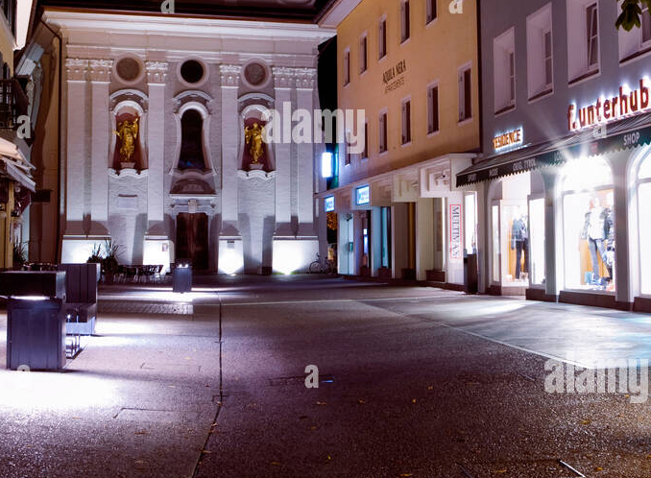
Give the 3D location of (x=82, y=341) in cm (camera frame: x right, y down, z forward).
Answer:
(-334, 140, 1393)

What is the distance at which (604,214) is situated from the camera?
1934 cm

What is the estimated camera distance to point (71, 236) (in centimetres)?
4339

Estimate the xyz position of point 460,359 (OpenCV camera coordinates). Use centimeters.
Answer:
(154, 137, 1171)

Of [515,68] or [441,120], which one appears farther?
[441,120]

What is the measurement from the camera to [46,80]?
44.9 meters

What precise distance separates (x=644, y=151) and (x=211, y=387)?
36.2 ft

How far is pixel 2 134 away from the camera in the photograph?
2135 cm

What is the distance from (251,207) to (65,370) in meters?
35.9

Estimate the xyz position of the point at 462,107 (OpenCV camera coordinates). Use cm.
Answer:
(366, -353, 2689)

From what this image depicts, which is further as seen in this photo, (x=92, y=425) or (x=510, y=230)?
(x=510, y=230)

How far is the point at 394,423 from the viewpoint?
25.3ft

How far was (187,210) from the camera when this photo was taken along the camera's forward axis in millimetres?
45409

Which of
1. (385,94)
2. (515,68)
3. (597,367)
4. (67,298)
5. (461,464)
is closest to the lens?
(461,464)

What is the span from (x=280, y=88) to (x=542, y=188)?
88.0ft

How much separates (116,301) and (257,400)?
16038mm

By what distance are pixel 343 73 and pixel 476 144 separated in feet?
54.3

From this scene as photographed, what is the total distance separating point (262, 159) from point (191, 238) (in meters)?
4.88

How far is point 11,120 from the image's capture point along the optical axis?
21779 millimetres

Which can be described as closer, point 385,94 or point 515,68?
point 515,68

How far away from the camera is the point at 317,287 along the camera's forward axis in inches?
1266

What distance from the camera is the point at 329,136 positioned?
47728mm

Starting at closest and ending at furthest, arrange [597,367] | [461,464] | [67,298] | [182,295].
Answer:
[461,464] < [597,367] < [67,298] < [182,295]
